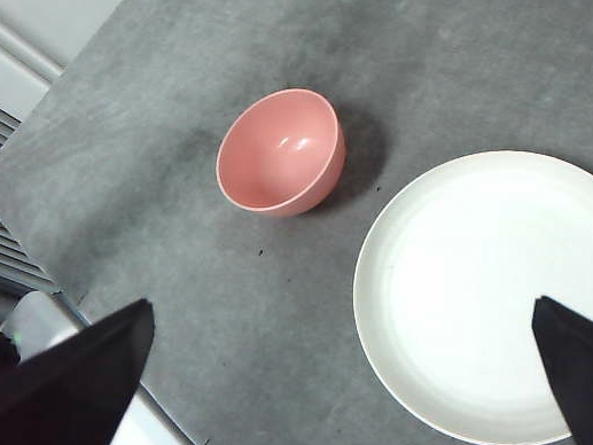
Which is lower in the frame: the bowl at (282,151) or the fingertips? The fingertips
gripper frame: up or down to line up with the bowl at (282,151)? Down
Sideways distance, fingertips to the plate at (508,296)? 11.5 cm to the right
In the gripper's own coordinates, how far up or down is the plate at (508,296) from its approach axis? 12.9 cm down
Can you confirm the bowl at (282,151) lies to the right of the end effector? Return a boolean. False
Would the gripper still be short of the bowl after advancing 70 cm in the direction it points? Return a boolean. False
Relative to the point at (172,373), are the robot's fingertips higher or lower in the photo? Higher
